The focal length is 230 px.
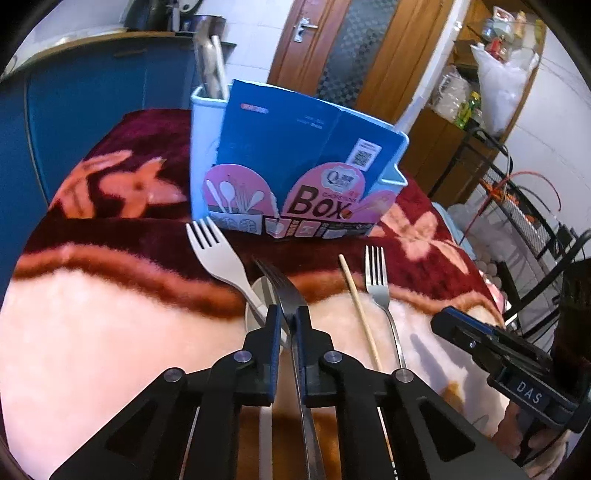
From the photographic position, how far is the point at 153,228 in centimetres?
15.8

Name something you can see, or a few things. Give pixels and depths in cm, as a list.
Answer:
- white plastic fork (218,255): 15.6 cm
- floral blanket (111,332): 10.2 cm
- utensil holder (201,148): 13.1 cm
- metal fork (284,292): 14.3 cm

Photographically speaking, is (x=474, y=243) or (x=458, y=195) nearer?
(x=474, y=243)

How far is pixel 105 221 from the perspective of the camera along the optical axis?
0.148 metres

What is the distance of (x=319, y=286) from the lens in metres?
0.170

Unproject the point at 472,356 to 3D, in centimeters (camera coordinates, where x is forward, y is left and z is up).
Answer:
(10.6, -12.4, -7.1)

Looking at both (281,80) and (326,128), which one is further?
(281,80)

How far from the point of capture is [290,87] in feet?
3.663

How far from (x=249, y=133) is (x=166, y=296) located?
0.115 m

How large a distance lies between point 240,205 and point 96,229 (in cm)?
13.0

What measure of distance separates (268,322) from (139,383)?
0.085 metres

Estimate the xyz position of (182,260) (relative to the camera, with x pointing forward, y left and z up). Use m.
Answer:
(0.150, 0.077, -0.006)

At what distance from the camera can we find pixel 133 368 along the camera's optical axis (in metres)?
0.095

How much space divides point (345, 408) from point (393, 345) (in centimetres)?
12.1

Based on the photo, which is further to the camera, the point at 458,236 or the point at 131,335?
the point at 458,236

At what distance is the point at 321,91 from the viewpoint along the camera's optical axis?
3.686 ft

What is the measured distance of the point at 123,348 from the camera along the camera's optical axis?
100 millimetres

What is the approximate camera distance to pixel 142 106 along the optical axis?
569mm
